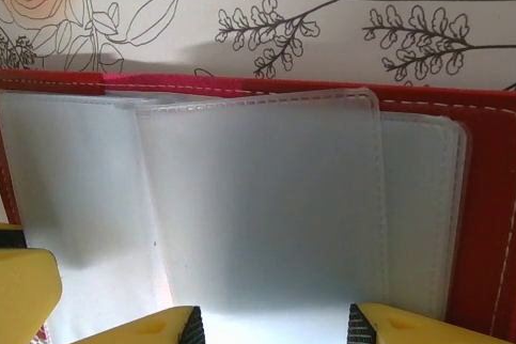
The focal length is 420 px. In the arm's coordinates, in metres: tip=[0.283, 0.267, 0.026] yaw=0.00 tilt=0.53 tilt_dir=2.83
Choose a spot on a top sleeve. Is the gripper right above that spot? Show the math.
Top sleeve: pixel (269, 197)
Spot straight below the gripper: (288, 310)
Offset right in the picture: about -0.003 m
Offset up in the picture: about 0.029 m
Picture right, in the arm's axes = (cos(yaw), sin(yaw)) = (cos(0.00), sin(0.00)) = (1.000, 0.000)
Picture up, in the arm's axes = (-sin(yaw), cos(yaw)) = (0.000, 1.000)
Move = offset right * picture right + offset up * picture up = -0.003 * (1.000, 0.000) + 0.029 * (0.000, 1.000) = (-0.003, 0.029) m
Target = tip + move = (0.283, 0.267) + (-0.003, 0.029) = (0.280, 0.296) m
Distance to move = sqrt((-0.003)^2 + 0.029^2) = 0.029 m
Lined up (within 0.02 m)? 0.029 >= 0.02, so no
